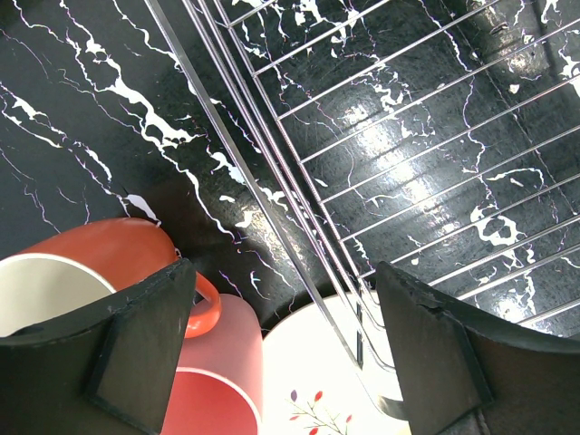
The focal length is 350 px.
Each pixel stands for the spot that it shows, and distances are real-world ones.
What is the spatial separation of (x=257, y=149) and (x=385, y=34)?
11.2 centimetres

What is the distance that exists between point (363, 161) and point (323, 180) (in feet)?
0.102

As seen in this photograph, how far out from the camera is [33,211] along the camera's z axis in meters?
0.264

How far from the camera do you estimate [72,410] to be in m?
0.066

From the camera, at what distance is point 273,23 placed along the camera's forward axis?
0.226 metres

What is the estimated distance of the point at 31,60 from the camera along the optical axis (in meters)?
0.234

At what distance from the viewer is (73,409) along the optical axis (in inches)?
2.59

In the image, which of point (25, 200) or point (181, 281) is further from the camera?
point (25, 200)

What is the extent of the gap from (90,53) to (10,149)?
92mm

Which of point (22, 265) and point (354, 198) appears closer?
point (22, 265)

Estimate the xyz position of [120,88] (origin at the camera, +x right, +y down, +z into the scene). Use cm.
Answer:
(-11.7, -9.0, 23.8)

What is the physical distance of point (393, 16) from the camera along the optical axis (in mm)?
224

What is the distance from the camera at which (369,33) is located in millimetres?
227

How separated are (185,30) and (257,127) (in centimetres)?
7.7

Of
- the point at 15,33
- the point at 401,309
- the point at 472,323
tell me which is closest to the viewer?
the point at 472,323

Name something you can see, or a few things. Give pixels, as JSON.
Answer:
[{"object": "cups", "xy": [213, 381]}]

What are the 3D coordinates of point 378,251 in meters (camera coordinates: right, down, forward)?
(0.066, 0.023, 0.269)

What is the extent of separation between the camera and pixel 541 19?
0.223 metres
